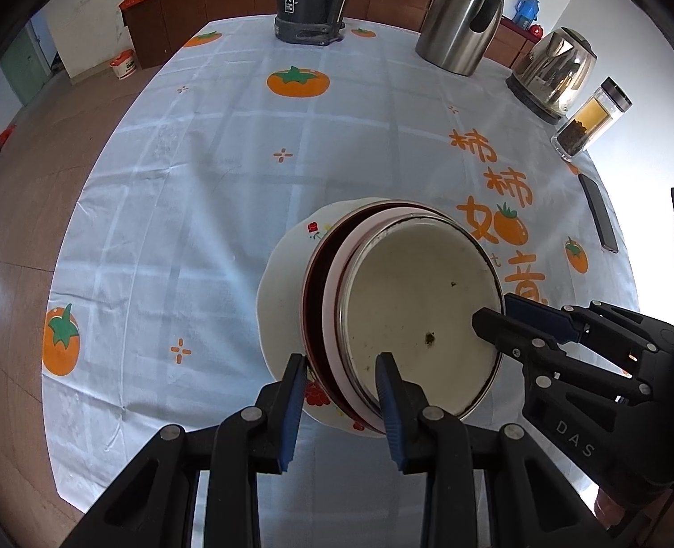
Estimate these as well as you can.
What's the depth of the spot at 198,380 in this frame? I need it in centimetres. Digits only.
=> 19.5
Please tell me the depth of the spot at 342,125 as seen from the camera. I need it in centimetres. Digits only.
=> 29.8
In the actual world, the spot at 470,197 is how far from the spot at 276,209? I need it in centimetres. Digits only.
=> 21.7
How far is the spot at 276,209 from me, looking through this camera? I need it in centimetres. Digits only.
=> 25.1
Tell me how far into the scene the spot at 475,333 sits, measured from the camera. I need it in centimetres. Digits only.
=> 14.6
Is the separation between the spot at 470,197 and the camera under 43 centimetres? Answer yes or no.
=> yes
